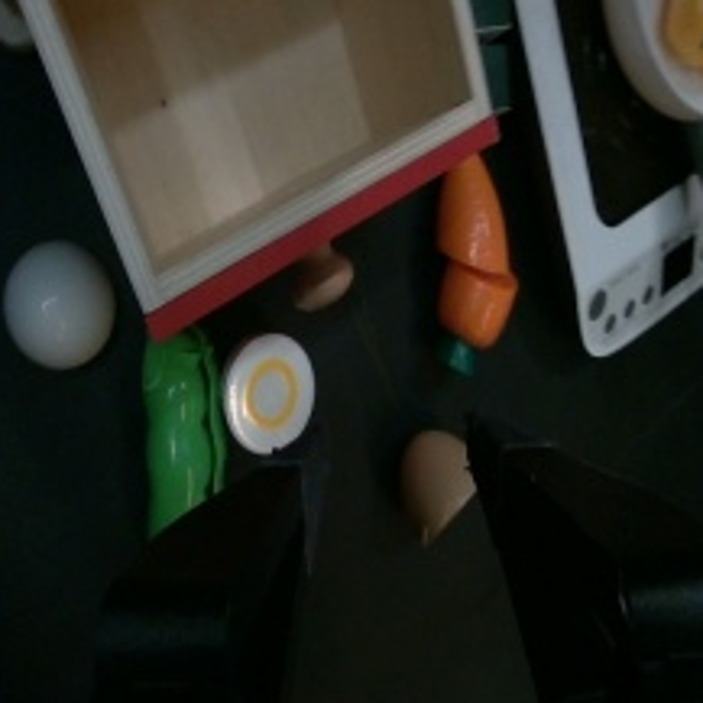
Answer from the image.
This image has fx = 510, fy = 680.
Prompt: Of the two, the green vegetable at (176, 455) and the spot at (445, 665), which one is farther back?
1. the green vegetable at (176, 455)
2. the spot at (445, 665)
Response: 2

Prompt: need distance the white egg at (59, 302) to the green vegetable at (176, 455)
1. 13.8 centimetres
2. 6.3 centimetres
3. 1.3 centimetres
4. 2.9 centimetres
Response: 2

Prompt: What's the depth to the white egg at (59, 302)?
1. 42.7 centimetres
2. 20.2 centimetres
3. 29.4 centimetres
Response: 2

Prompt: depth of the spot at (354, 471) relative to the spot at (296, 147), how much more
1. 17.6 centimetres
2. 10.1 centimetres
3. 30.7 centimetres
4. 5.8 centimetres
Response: 4

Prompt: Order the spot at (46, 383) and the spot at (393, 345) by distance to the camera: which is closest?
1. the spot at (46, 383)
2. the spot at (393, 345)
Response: 1

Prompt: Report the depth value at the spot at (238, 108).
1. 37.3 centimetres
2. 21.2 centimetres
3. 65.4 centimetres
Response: 2

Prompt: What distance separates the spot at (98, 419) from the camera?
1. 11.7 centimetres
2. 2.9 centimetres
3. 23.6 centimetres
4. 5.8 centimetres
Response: 3

